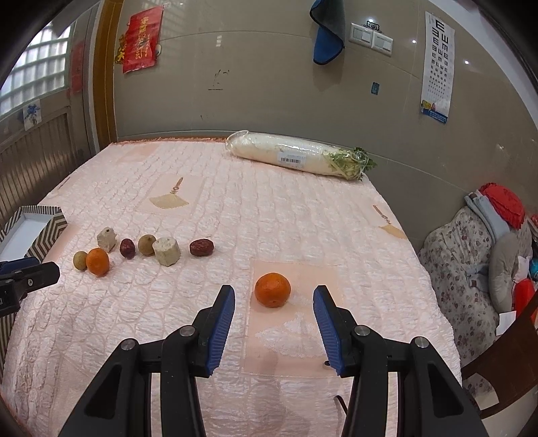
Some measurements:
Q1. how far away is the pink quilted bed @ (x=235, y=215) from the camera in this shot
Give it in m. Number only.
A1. 0.303

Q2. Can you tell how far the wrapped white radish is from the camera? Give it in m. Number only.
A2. 0.410

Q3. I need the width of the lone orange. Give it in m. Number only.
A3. 0.034

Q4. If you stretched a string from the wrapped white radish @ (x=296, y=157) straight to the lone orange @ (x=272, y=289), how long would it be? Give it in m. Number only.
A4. 0.317

